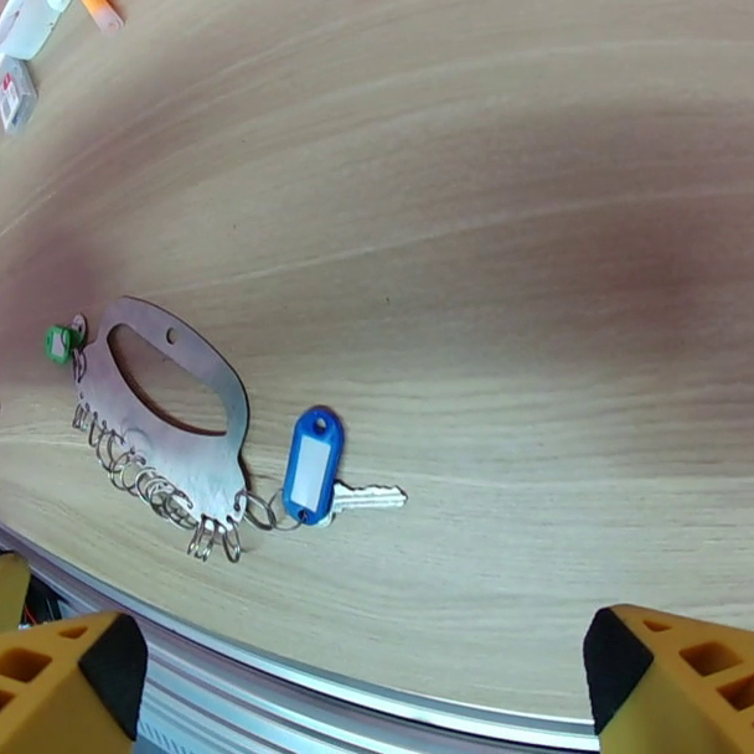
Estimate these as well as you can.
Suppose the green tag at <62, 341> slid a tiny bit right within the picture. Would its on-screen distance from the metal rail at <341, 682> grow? No.
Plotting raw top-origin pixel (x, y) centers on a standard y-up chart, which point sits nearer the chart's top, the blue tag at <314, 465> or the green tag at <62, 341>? The blue tag.
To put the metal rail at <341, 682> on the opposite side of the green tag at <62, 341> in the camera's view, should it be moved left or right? Left.
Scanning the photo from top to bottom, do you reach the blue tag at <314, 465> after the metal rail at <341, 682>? No.
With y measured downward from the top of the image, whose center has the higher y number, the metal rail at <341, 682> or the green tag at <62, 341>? The metal rail.
